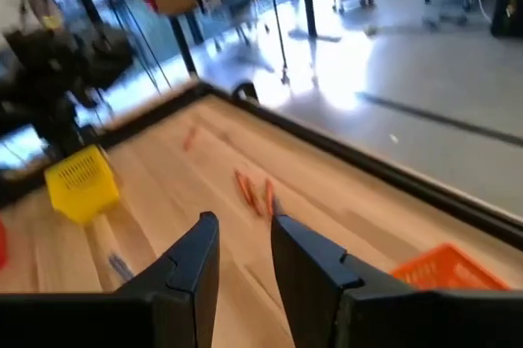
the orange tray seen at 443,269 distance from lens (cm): 29.8
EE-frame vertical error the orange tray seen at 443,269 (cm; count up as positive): -13.5
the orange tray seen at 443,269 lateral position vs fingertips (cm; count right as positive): +20.1
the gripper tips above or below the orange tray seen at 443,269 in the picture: above
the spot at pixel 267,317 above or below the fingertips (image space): below
